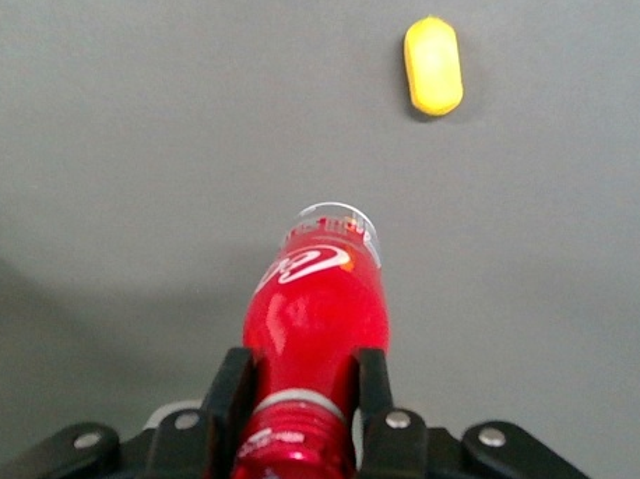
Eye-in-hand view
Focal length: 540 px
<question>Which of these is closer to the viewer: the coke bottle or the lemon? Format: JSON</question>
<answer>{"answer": "coke bottle"}</answer>
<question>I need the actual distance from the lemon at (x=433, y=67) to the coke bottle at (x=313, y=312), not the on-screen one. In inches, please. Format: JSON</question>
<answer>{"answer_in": 13.2}</answer>
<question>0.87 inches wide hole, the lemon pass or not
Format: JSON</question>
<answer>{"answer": false}</answer>
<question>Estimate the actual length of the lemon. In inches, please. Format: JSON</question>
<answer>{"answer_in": 3.3}</answer>
